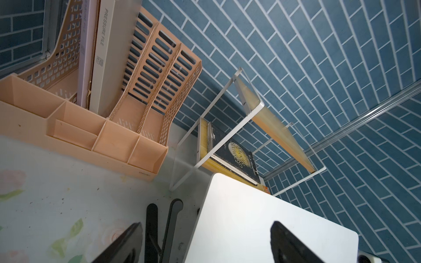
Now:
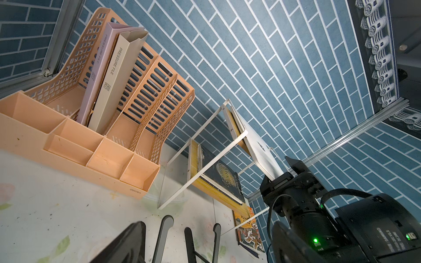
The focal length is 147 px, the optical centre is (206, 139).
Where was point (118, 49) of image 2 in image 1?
[104, 11]
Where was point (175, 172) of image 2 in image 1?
[187, 153]
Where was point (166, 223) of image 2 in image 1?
[174, 207]
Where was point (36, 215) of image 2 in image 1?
[47, 200]
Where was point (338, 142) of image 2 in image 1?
[372, 112]
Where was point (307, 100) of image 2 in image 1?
[339, 63]
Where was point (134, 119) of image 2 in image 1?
[141, 100]
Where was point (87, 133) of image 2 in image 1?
[88, 116]
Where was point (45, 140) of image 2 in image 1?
[45, 125]
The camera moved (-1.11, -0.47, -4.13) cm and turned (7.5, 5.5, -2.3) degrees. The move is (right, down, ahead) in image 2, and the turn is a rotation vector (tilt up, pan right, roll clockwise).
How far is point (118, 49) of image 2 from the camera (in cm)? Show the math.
Match in image 1: (104, 11)
Lens distortion: small, but non-square pixels can throw off triangulation
Estimated depth ≈ 28.2 cm
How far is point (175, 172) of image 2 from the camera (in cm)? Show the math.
Match in image 1: (187, 153)
Lens distortion: small
Without the rotation = (187, 153) rotated by (-7.5, -5.5, 2.3) degrees = (171, 172)
Disparity in x = 171 − 175 = -4 px, too small to triangulate
Estimated depth ≈ 63.9 cm
